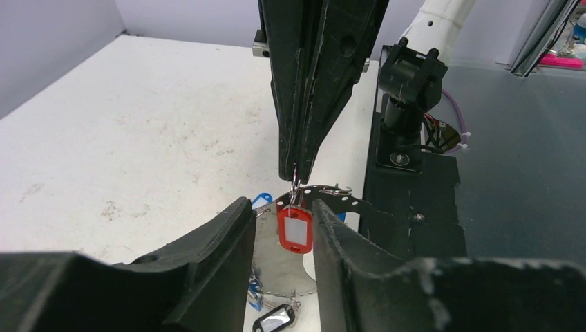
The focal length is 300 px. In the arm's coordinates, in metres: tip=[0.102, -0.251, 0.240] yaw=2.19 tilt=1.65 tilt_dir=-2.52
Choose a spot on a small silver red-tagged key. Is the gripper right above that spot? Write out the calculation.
Small silver red-tagged key: pixel (294, 218)
Going straight down, the gripper lands: below the picture
Error right in the picture ≈ 0.006 m
Error up in the picture ≈ 0.009 m
Picture right, in the arm's axes = (cos(yaw), sin(yaw)) = (cos(2.19), sin(2.19)) = (-0.580, 0.814)
Picture up, in the arm's axes = (-sin(yaw), cos(yaw)) = (-0.814, -0.580)
Move = error right * picture right + error up * picture up = 0.006 * (-0.580, 0.814) + 0.009 * (-0.814, -0.580) = (-0.011, 0.000) m
Goal = tip + move = (0.102, -0.251) + (-0.011, 0.000) = (0.091, -0.251) m
Length of the move = sqrt((-0.011)^2 + 0.000^2) = 0.011 m
Lined up (within 0.02 m)? 0.011 < 0.02, so yes
